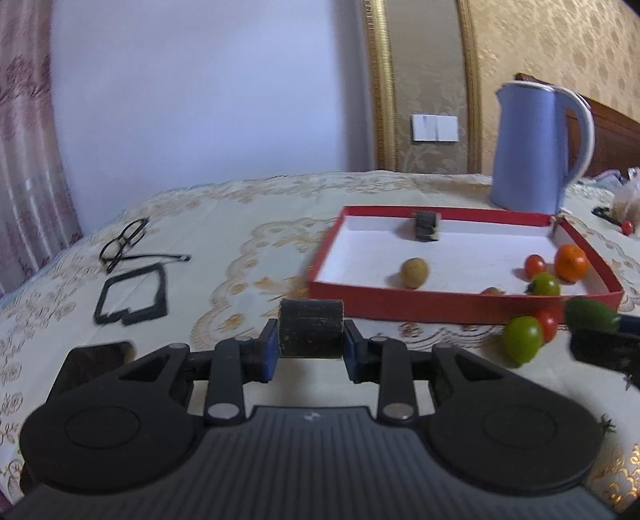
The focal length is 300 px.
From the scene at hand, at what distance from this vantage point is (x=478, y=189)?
0.547 meters

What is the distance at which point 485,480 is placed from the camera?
3.5 centimetres

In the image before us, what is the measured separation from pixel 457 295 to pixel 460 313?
0.78 inches

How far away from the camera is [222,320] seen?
0.844 feet

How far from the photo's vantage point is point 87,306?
28.9 centimetres

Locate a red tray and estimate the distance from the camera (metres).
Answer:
(460, 310), 0.214 metres

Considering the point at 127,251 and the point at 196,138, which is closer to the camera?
the point at 127,251

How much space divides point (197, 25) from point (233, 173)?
571 millimetres

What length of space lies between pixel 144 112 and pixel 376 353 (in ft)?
3.662

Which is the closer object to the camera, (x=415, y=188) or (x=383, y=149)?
(x=415, y=188)

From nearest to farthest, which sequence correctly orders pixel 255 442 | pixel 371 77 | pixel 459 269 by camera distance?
pixel 255 442 < pixel 459 269 < pixel 371 77

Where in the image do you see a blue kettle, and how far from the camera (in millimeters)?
(538, 148), 362 millimeters

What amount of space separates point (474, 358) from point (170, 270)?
1.183 ft

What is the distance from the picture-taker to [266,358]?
0.331 ft

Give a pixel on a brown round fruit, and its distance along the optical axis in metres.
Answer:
[415, 273], 0.261 metres

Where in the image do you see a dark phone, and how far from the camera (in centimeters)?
(96, 362), 19.8 centimeters

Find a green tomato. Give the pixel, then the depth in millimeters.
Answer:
(545,285), 201 millimeters

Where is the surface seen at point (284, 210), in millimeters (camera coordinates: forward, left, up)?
(510, 48, 74)

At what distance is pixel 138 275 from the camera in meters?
0.347

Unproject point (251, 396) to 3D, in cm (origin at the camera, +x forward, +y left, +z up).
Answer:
(18.2, 4.1, -9.6)

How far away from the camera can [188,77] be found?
82.7 centimetres

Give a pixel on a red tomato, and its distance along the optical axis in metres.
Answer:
(549, 324), 0.174 metres

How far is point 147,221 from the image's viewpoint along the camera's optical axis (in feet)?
1.513
